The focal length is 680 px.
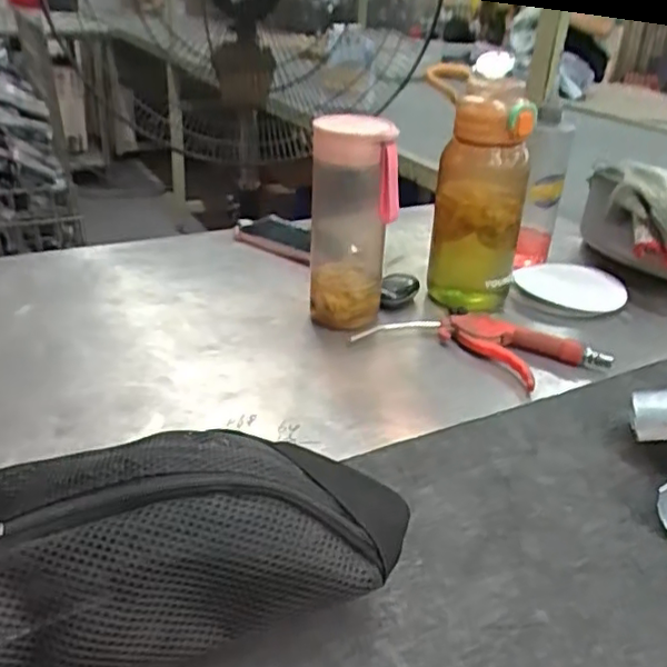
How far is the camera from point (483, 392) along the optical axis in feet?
1.874

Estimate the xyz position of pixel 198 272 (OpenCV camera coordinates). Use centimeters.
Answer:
(-15.0, -6.7, 75.4)

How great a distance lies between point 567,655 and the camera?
1.163ft

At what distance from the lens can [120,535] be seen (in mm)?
308

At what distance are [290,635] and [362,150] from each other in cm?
39.0

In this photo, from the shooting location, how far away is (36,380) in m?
0.570

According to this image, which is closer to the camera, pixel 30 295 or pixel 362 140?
pixel 362 140

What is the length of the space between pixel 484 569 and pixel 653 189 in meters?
0.476

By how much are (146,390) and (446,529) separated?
0.269 metres

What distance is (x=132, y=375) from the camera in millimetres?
575

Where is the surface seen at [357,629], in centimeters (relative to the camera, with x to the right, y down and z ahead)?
(1.3, 15.7, 36.1)

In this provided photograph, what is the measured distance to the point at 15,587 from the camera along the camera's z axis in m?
0.296

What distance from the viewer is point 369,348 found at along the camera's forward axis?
2.084 ft

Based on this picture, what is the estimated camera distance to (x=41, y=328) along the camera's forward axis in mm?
628

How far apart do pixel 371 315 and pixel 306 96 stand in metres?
0.776

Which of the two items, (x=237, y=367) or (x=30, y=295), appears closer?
(x=237, y=367)

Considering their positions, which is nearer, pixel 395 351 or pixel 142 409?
pixel 142 409

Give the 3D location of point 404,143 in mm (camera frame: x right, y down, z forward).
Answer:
(158, -426, 1528)

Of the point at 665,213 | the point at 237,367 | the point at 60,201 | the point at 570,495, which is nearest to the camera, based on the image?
the point at 570,495

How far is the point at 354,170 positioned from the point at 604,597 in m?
0.409

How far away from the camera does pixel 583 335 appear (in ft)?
2.233

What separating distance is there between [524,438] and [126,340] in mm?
355

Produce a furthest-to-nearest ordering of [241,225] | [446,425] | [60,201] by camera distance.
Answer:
1. [60,201]
2. [241,225]
3. [446,425]
